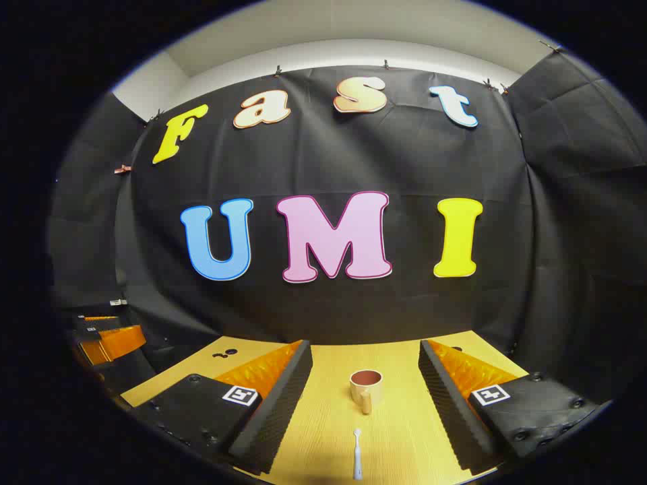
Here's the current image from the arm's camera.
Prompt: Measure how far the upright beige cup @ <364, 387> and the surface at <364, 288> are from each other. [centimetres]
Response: 38 cm.

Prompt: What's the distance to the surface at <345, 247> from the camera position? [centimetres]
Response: 67 cm.

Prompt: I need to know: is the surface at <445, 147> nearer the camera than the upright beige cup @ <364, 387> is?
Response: No.

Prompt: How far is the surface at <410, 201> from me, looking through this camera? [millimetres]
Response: 642 mm.

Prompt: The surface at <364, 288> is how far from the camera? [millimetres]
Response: 687 mm.

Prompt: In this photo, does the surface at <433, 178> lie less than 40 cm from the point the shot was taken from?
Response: No.

